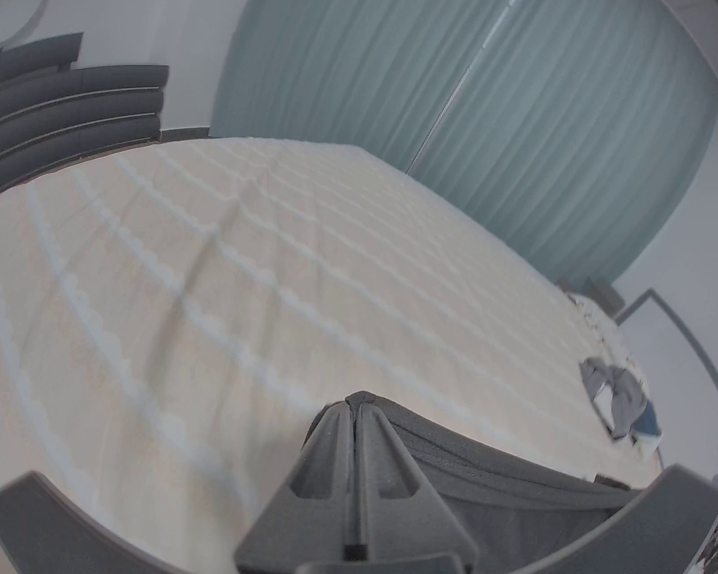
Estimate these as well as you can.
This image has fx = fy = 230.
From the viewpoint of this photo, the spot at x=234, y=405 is 5.3 inches away.
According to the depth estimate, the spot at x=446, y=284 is 15.8 inches from the camera.
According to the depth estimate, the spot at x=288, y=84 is 52.0 inches from the camera.
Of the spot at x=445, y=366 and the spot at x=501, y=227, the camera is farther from the spot at x=501, y=227.
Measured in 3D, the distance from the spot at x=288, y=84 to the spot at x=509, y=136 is 60.5 inches.
